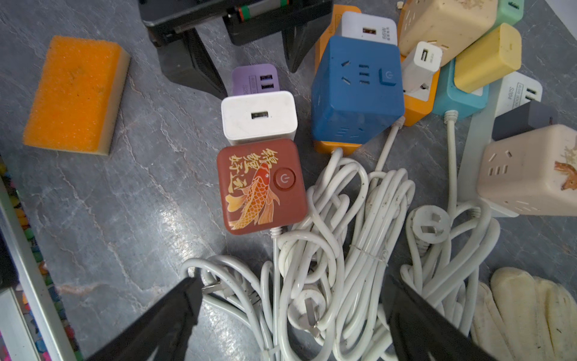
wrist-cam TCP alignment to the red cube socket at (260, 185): Left 0.019 m and up 0.024 m
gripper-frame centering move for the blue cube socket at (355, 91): Right 0.047 m and up 0.074 m
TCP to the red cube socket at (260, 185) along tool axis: 0.054 m
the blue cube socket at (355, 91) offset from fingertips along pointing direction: 0.095 m
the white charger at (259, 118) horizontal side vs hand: Left
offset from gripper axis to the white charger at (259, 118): Left 0.022 m and up 0.059 m
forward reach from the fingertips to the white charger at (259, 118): 0.084 m
